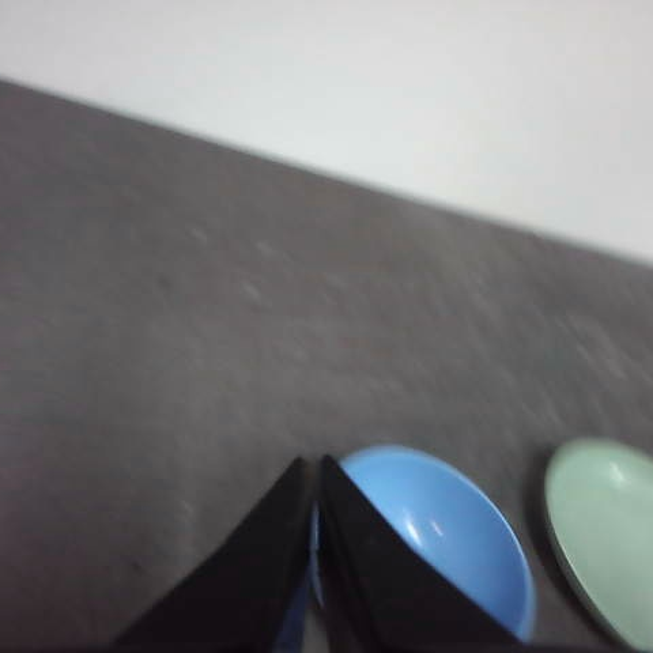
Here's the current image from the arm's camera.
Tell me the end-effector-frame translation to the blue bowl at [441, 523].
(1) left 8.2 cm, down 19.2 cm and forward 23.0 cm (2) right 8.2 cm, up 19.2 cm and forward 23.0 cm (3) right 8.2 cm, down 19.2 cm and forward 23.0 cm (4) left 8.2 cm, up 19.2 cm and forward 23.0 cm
3

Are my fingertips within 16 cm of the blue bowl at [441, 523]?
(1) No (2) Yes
1

